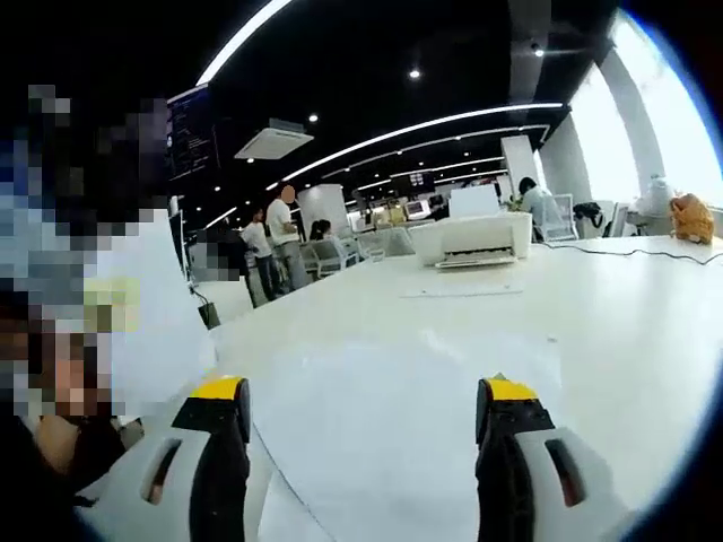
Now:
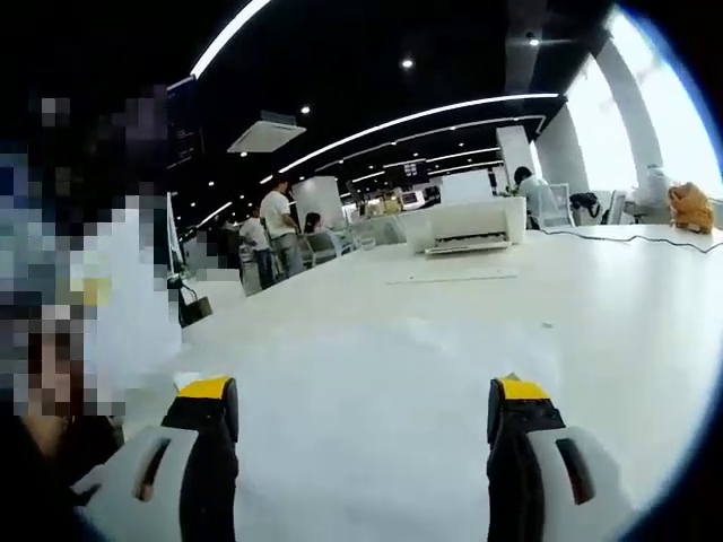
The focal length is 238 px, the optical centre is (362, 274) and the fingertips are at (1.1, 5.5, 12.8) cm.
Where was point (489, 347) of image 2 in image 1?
[498, 361]
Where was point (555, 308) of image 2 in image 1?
[559, 323]
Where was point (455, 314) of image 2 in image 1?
[466, 330]
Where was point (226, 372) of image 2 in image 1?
[239, 375]
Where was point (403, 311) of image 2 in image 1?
[413, 324]
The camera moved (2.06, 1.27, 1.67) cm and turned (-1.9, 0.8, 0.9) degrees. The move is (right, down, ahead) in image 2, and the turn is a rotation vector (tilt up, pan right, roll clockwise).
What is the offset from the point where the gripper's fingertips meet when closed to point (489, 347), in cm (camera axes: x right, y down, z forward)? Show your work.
Match in image 1: (498, 361)
Lens distortion: too large to triangulate
Depth by eye: about 21.4 cm
Right of the camera: about 13.2 cm
Down from the camera: about 7.5 cm
From the fingertips = (right, down, depth) - fingertips = (13.2, 7.5, 21.4) - (1.1, 5.5, 12.8) = (12.1, 2.0, 8.6) cm
Is that point where the fingertips would close? no
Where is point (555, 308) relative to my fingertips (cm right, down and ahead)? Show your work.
Match in image 1: (559, 323)
Lens distortion: too large to triangulate
Depth by eye: about 23.4 cm
Right of the camera: about 25.3 cm
Down from the camera: about 4.5 cm
From the fingertips = (right, down, depth) - fingertips = (25.3, 4.5, 23.4) - (1.1, 5.5, 12.8) = (24.2, -1.0, 10.6) cm
Is that point where the fingertips would close? no
